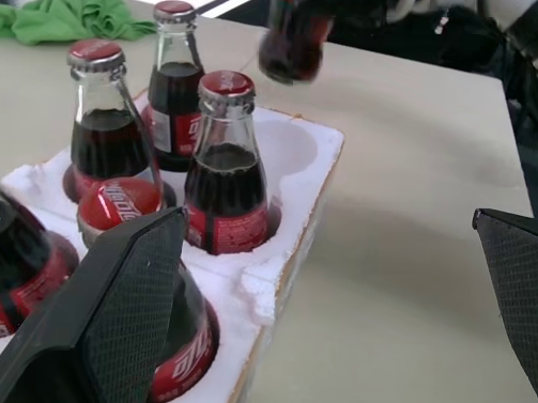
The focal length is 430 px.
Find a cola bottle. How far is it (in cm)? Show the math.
Location: (225, 177)
Edge pixels: (220, 71), (228, 252)
Size in the image = √((228 − 220)² + (252 − 71)²) = 181 px
True size ≈ 10.3 cm
Depth = focal length × true size / size in the image = 430 × 10.3 / 181 = 24.5 cm
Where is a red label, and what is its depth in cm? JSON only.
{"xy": [242, 233], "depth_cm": 24.7}
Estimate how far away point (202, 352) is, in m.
0.199
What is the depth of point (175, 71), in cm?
30.2
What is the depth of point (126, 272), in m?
0.069
